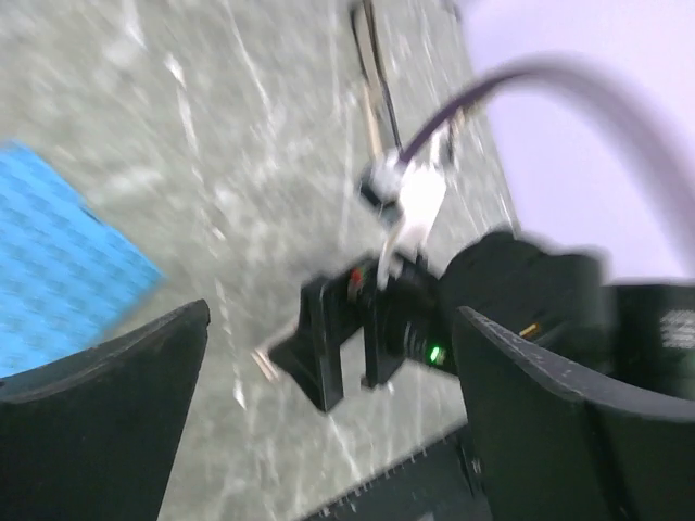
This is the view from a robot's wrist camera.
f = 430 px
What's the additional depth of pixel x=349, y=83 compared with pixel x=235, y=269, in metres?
About 0.176 m.
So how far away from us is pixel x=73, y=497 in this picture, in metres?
About 0.079 m.
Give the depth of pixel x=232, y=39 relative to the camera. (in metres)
About 0.446 m.
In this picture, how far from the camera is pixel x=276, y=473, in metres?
About 0.355 m.
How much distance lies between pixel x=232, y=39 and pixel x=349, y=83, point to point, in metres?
About 0.165 m.
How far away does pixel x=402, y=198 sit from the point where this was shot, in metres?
About 0.251 m.
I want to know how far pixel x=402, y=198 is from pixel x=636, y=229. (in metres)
About 0.610 m.
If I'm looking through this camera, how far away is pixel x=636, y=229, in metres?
About 0.678 m.
